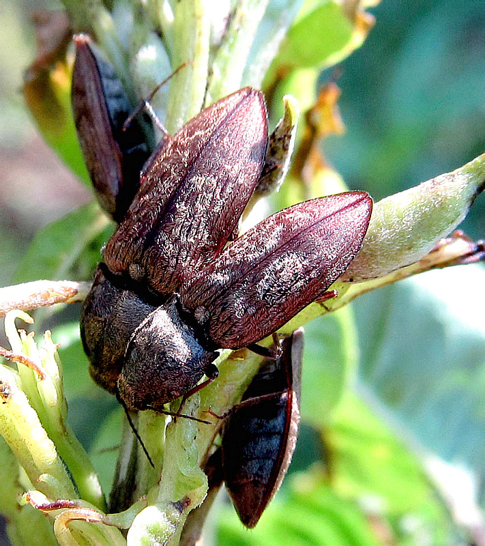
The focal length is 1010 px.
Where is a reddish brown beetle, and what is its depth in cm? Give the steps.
Position in the image: (196, 267)
Endpoints: (106, 388), (265, 106)
Span in pixels = √((265 - 106)² + (388 - 106)²) = 324 px
Actual span ≈ 1.4 cm
Distance from the camera = focal length · actual span / span in pixels = 1010 · 1.4 / 324 = 4.4 cm
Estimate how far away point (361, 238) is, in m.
0.042
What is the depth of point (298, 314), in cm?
4.4
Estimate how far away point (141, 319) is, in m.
0.045
